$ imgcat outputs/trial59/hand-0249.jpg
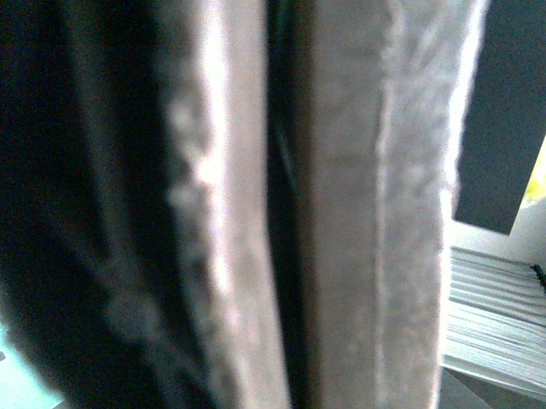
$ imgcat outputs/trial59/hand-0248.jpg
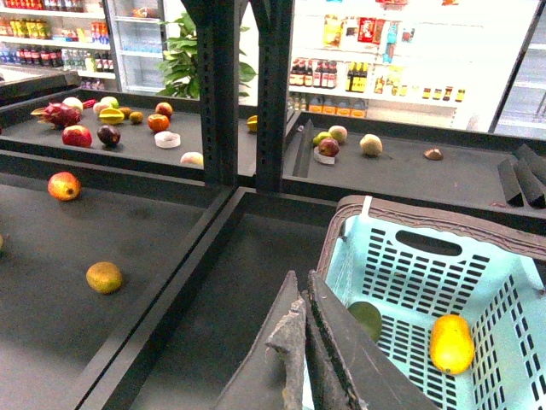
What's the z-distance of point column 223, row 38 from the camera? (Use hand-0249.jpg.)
Estimated at 56 mm.
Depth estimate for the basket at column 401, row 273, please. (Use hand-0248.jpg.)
It's about 610 mm away.
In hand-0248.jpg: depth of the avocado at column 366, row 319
Maybe 562 mm.
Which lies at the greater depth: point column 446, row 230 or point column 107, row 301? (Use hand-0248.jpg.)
Point column 107, row 301, by depth.
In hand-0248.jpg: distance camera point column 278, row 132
852 mm from the camera.
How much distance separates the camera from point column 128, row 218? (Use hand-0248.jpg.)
About 897 mm from the camera.
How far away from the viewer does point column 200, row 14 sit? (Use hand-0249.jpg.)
55 mm, roughly.
